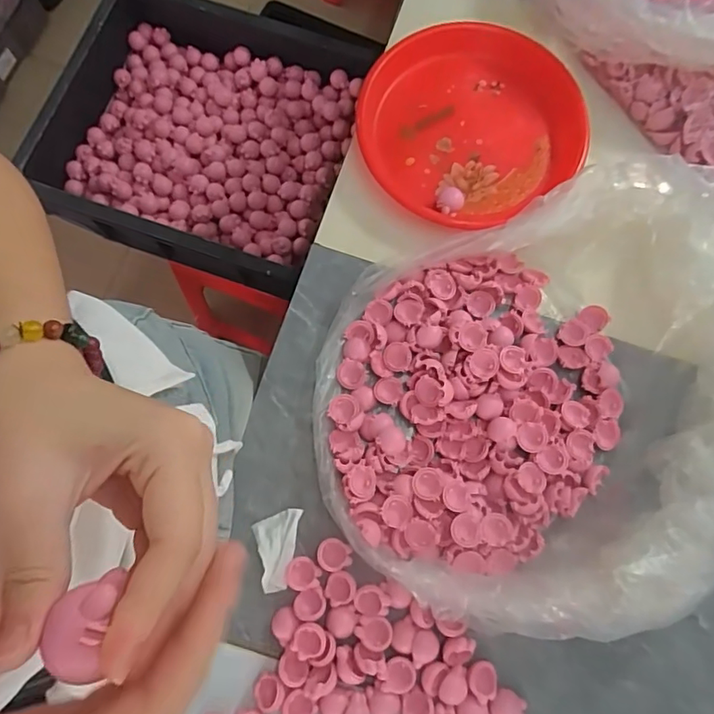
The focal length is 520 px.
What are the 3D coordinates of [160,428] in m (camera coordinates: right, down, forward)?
(-0.071, 0.026, 0.190)

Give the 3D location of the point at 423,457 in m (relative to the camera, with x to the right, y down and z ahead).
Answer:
(0.067, 0.100, 0.522)

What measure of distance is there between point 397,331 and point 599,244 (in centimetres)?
23.1

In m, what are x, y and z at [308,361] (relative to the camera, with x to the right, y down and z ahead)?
(-0.051, 0.005, 0.557)

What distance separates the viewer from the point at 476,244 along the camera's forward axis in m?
0.554

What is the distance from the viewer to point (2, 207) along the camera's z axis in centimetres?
28.5

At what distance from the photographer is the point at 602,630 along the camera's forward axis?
1.428 feet

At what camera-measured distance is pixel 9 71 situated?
1392 millimetres

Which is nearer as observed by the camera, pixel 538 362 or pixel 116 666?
pixel 116 666

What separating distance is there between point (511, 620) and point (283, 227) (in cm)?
62.6

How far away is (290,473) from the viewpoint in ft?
1.761

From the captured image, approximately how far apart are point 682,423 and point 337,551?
351 millimetres

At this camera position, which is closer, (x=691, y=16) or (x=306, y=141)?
(x=691, y=16)

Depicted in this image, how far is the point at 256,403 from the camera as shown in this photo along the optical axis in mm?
548

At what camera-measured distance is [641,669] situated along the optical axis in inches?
19.50

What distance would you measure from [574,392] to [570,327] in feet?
0.233

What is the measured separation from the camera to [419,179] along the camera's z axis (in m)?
0.607

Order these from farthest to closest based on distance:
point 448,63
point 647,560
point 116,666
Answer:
1. point 448,63
2. point 647,560
3. point 116,666

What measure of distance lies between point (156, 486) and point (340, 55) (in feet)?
2.796

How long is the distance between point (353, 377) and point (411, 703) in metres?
0.304

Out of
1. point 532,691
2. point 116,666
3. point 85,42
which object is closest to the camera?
point 116,666

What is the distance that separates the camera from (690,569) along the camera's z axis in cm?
42.7
